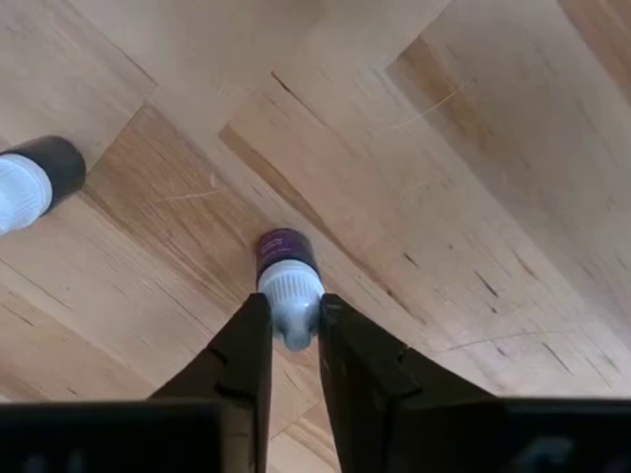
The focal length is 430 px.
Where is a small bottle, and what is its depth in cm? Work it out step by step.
Position in the image: (285, 264)
Endpoints: (267, 296), (320, 280)
Apparent span = sqrt((320 - 267)**2 + (296 - 280)**2) = 55 px
True span ~ 1.5 cm
Depth = focal length * true span / apparent span = 430 * 1.5 / 55 = 11.7 cm
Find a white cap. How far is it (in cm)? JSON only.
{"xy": [0, 197], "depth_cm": 9.1}
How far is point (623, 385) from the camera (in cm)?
15.7
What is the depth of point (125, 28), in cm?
11.3
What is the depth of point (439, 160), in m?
0.125
